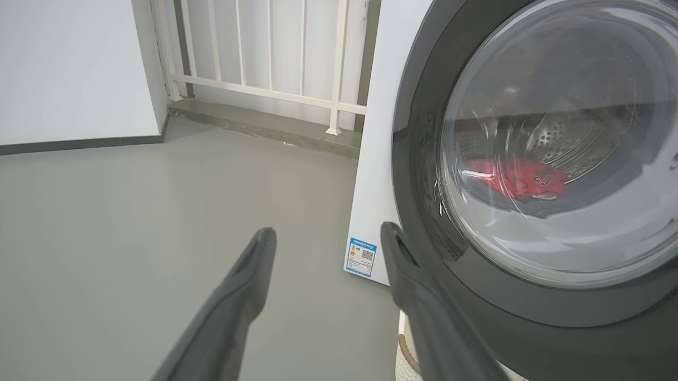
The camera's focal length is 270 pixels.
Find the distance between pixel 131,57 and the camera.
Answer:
About 110.7 cm.
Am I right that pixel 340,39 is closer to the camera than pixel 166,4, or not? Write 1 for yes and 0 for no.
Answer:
1
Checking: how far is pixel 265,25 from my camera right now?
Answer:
About 117.3 cm.
